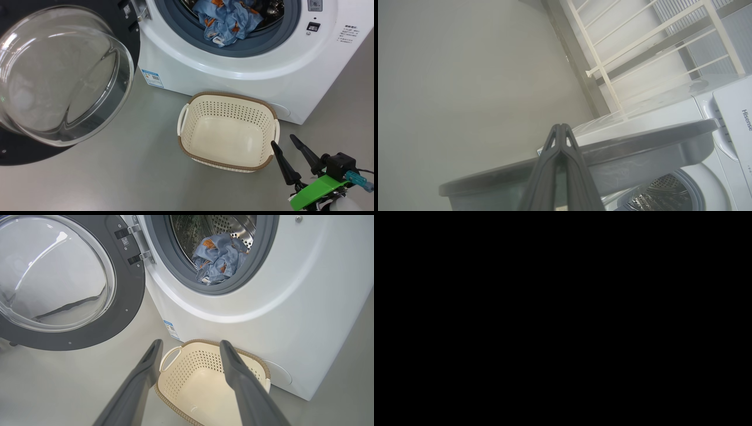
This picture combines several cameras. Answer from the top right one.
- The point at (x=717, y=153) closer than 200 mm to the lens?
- nope
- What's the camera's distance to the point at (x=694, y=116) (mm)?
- It's about 326 mm away.
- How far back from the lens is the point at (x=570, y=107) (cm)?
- I'd say 104.0 cm.
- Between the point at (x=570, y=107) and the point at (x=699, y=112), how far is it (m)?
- Around 0.769 m.
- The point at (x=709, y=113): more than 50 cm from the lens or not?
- nope
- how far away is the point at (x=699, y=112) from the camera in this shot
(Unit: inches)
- Around 12.7 in.
